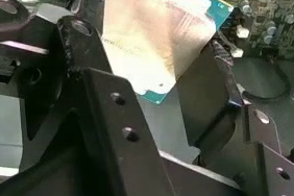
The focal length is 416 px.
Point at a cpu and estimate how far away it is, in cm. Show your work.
Position in the image: (155, 30)
Edges: (103, 1), (196, 56)
Apparent size = √((196 − 103)² + (56 − 1)²) = 108 px
Real size ≈ 3.8 cm
Distance from the camera = focal length × real size / apparent size = 416 × 3.8 / 108 = 14.6 cm
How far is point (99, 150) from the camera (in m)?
0.07
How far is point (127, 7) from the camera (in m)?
0.14
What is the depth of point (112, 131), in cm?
7.6
